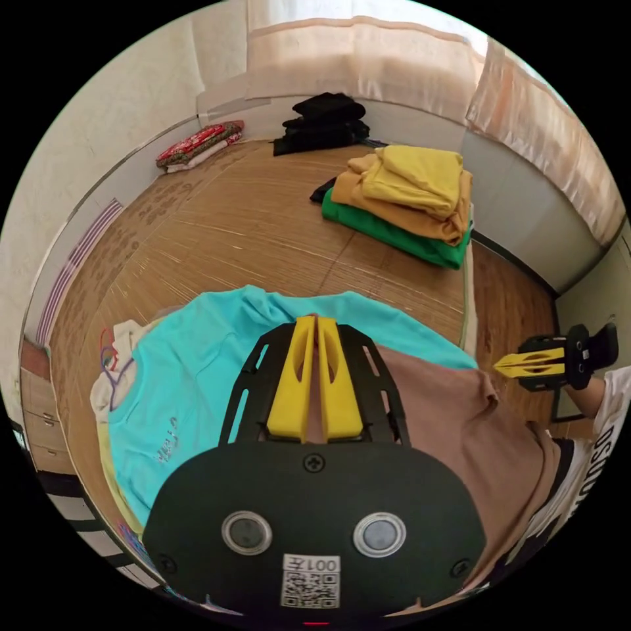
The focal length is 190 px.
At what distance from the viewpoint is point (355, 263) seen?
362mm

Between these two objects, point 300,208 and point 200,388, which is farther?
point 300,208

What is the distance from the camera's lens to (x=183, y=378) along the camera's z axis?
0.246 meters

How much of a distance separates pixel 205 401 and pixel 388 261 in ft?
1.345

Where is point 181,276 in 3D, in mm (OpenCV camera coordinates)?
(-349, -112, 392)

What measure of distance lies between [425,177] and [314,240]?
10.71 inches

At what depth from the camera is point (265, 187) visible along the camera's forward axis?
0.525m

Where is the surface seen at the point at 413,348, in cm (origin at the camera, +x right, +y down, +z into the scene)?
(14.6, 4.4, 26.3)

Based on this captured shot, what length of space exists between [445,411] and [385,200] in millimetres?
384

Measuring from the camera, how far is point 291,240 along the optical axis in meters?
0.402

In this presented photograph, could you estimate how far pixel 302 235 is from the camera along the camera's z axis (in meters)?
0.408

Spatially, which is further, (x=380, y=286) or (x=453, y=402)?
(x=380, y=286)

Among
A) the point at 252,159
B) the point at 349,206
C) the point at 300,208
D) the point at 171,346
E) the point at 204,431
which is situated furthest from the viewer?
the point at 252,159

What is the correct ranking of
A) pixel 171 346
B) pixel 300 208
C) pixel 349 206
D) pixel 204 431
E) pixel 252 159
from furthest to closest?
pixel 252 159 → pixel 300 208 → pixel 349 206 → pixel 171 346 → pixel 204 431

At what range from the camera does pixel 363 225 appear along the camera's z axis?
0.381 metres

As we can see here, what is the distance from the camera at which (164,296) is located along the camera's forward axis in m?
0.372

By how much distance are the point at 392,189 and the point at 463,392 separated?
361 mm

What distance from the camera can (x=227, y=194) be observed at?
0.538 metres

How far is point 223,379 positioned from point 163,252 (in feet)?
1.711

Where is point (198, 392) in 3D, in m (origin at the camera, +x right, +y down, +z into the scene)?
(-0.167, 0.101, 0.217)

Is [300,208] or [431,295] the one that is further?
[300,208]

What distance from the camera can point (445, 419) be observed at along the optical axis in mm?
207

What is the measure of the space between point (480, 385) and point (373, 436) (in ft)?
0.877
